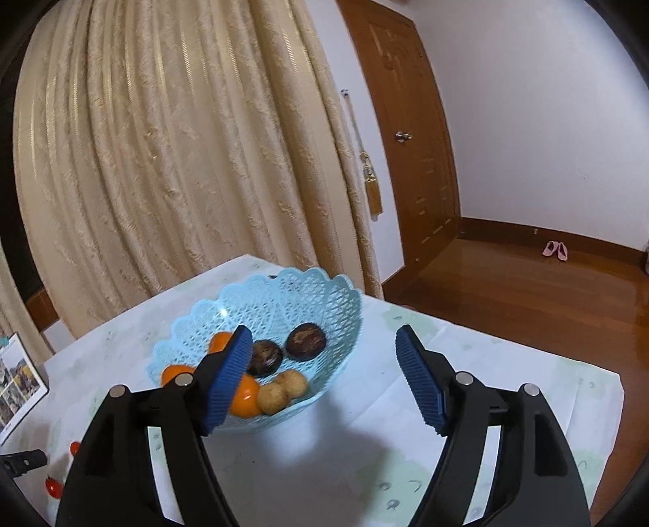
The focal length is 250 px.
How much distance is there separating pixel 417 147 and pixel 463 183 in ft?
2.528

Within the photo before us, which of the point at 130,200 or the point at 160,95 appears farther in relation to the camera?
the point at 130,200

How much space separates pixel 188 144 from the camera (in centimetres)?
65.3

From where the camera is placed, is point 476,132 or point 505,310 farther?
point 476,132

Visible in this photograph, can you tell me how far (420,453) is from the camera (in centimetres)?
11.9

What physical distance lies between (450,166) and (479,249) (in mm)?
758

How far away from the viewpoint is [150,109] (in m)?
0.465

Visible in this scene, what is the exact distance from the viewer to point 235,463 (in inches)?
5.42

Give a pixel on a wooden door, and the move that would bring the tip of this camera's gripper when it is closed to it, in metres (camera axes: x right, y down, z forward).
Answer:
(410,134), offset (0.584, -0.908, 1.286)

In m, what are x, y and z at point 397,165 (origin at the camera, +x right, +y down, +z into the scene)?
(0.453, -0.606, 1.367)

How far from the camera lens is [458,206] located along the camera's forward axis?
202.7 cm

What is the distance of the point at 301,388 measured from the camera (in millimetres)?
180

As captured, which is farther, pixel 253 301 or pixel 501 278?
pixel 501 278

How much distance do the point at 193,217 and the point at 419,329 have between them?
0.689 meters

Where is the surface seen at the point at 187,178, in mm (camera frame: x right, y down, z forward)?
(-429, -280, 680)

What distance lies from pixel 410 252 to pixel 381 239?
352 millimetres

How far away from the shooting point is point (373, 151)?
1228mm

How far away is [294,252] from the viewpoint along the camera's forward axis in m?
0.921
